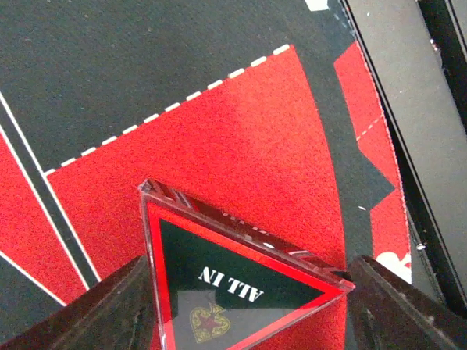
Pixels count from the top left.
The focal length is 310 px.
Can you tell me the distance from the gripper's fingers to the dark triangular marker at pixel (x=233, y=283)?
8 mm
